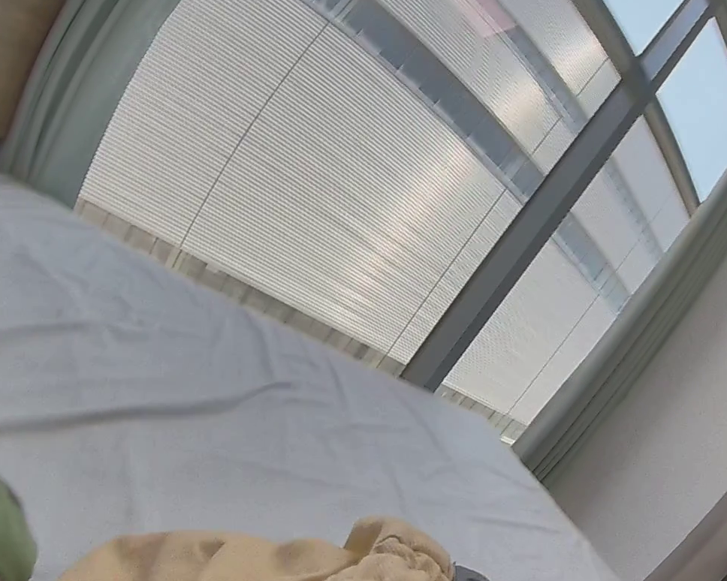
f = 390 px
**Does the spot at 565,392 lie beyond 0.7m of the camera?**
Yep.

**camera to the spot at 359,221 distance pls
Answer in a sentence.**
In camera coordinates, the spot at 359,221 has a depth of 1.35m.

**Which of the spot at 653,453 or the spot at 82,438 is the shorter distance from the camera? Answer in a sentence.**
Looking at the spot at 653,453 and the spot at 82,438, the camera sits closer to the spot at 82,438.

**Please give distance of the spot at 565,392 from the spot at 82,438. Answer in a sentence.**
The Euclidean distance from the spot at 565,392 to the spot at 82,438 measures 1.88m.

**Checking: how far is the spot at 309,215 from my camera right now? Tell me briefly.**
The spot at 309,215 appears at a camera distance of 1.29m.

**camera to the spot at 689,341 distance pls
Tell me briefly.**
The depth of the spot at 689,341 is 1.64m.

**Can you measure the spot at 610,314 to the spot at 653,453? Answer in a sentence.**
The vector from the spot at 610,314 to the spot at 653,453 has a length of 0.77m.

